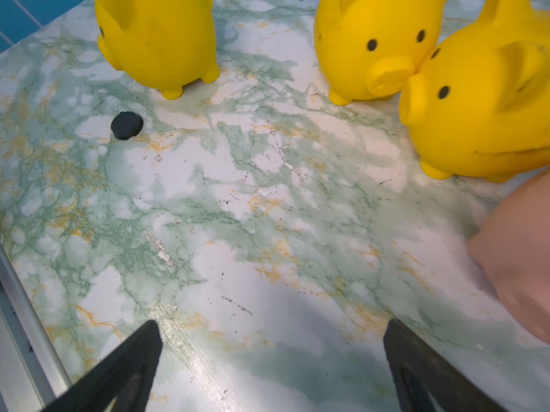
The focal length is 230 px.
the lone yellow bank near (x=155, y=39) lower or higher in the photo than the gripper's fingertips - higher
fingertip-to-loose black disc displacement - left 163 mm, then up 44 mm, then forward 207 mm
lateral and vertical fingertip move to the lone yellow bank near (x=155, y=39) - left 107 mm, then up 119 mm
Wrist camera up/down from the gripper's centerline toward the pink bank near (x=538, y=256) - up
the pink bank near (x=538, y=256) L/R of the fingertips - right
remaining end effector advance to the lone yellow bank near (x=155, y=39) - 195 mm
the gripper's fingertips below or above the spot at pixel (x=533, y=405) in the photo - above
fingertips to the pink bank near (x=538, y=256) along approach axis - 31 mm
